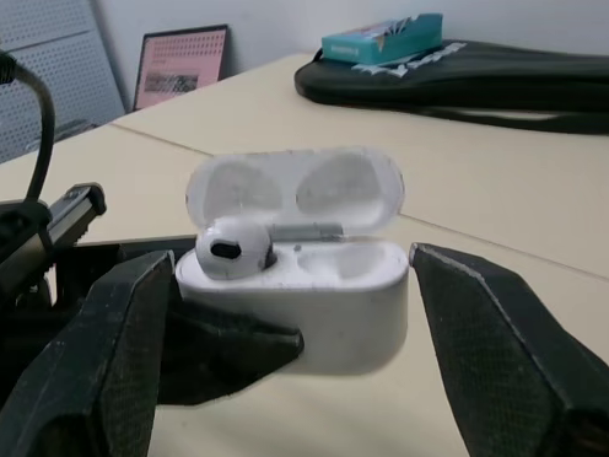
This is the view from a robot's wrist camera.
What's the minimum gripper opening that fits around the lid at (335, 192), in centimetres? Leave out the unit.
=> 2.1
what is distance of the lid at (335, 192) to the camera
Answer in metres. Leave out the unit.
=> 0.119
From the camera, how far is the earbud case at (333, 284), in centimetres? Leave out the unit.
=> 10.2
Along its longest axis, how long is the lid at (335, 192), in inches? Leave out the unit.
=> 2.2
